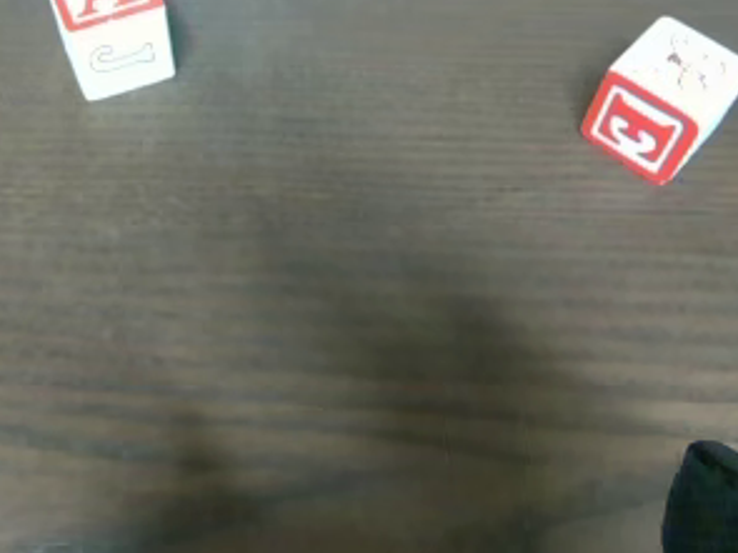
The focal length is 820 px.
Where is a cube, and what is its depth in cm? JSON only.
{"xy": [674, 81], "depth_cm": 22.1}
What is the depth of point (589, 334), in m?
0.212
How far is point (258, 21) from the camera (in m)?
0.274
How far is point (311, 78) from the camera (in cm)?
26.0
